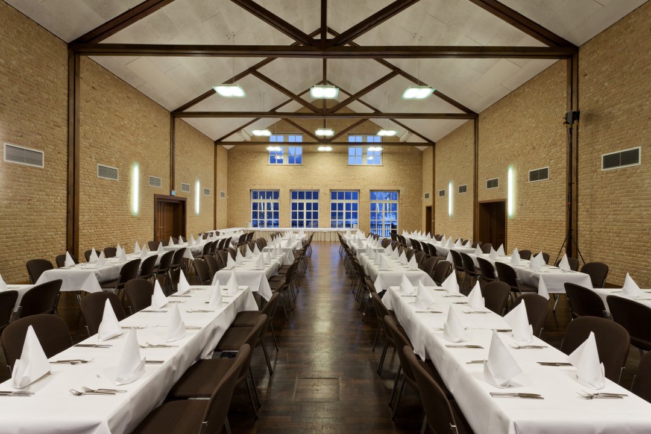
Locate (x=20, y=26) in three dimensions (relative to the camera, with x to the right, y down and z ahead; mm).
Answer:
(-5313, -3320, 6027)

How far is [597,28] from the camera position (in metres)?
6.56

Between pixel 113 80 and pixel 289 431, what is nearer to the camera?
pixel 289 431

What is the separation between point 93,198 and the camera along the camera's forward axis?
7891 mm

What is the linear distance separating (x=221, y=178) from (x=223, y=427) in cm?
1588

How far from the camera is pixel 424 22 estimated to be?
8.35 meters

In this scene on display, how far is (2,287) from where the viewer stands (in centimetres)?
370

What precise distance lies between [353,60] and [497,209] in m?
7.05

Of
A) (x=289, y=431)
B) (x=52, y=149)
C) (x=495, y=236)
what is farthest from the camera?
(x=495, y=236)

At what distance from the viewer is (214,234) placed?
542 inches

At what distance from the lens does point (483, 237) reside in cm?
1174

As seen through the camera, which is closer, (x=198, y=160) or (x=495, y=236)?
(x=495, y=236)

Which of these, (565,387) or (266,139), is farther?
(266,139)

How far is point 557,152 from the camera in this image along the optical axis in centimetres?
787

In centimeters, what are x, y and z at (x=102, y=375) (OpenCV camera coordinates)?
(-115, 82, 179)

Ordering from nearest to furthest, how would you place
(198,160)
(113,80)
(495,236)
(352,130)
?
(113,80), (495,236), (198,160), (352,130)

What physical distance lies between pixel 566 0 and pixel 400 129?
35.9 ft

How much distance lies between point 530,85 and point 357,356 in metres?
8.52

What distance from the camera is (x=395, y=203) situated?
61.9ft

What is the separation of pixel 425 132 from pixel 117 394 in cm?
1602

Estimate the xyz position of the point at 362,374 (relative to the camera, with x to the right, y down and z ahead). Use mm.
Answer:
(366, 1552, 3424)

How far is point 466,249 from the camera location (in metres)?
8.91

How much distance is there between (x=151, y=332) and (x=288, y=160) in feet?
54.4
